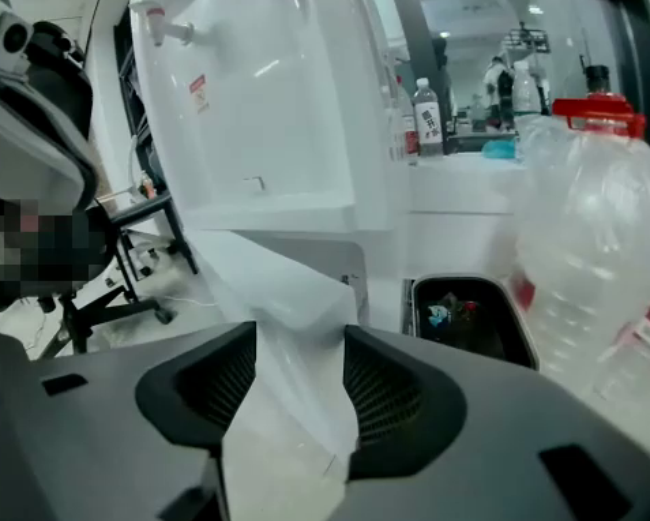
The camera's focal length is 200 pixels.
Of the spot at (369, 281) and the spot at (277, 150), the more distant from the viewpoint is the spot at (369, 281).
The range from the camera to the spot at (308, 345) is 9.8 cm.
As the crow flies, the spot at (308, 345) to the spot at (318, 199) is 11.4 cm.
The camera's distance to the spot at (318, 199) comes out to 16.6 cm.
